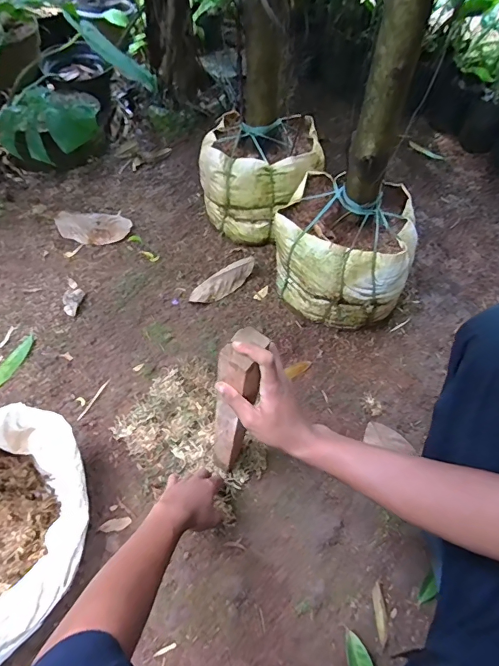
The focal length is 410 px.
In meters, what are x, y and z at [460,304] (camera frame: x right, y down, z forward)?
(0.528, -0.071, 1.034)

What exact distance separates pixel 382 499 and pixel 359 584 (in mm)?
304

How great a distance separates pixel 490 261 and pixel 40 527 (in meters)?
1.22

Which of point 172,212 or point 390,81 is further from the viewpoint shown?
point 172,212

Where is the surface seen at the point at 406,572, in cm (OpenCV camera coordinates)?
(25.6, 39.0, 67.5)

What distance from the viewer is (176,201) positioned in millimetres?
1243

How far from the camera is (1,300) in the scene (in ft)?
3.25

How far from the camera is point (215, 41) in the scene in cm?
192.6

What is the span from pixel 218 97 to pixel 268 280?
2.961 feet

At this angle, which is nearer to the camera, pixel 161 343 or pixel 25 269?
pixel 161 343

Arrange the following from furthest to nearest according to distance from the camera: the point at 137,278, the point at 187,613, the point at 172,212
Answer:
the point at 172,212 → the point at 137,278 → the point at 187,613

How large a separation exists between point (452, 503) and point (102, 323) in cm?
79.8

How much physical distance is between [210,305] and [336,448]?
22.86 inches

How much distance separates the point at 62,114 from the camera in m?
1.01

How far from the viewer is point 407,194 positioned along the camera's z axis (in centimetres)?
89.1

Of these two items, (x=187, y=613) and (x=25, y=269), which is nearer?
(x=187, y=613)

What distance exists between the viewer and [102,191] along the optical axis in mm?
1277

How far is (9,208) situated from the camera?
120.2 cm

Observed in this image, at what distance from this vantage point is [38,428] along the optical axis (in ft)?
2.14

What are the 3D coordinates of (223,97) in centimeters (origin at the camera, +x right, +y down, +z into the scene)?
(-9.5, -87.3, 153.5)

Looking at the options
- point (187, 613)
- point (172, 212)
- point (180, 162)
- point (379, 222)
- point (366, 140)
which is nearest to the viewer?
point (187, 613)

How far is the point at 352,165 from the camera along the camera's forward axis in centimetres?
77.0

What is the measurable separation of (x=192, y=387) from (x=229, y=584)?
0.36m
